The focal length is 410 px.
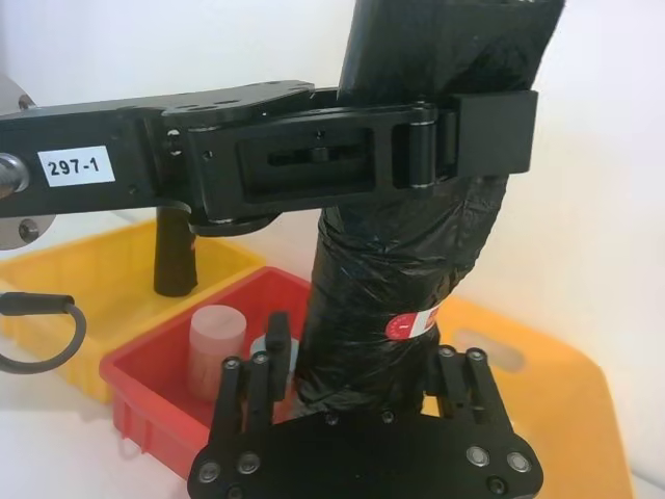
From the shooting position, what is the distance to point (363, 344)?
0.121m

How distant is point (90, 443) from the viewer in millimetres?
330

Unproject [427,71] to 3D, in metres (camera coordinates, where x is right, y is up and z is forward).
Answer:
(0.020, 0.038, 0.088)

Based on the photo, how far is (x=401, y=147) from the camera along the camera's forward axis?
87mm

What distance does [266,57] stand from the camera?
48.3 centimetres

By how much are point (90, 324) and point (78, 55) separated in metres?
0.457

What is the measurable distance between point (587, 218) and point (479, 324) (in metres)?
0.152

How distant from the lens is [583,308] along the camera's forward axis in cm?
41.8

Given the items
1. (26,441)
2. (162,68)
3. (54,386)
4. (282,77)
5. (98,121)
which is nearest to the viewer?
(98,121)

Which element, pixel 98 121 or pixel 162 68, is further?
pixel 162 68

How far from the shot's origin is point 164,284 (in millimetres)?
507

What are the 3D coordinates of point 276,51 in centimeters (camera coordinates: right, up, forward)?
(-6.7, 23.0, 47.3)

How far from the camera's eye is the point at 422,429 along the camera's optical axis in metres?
0.097

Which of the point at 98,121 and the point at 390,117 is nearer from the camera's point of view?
the point at 390,117

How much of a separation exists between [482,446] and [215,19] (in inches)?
21.68

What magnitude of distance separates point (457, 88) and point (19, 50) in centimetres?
89.9

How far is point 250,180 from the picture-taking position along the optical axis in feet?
0.321
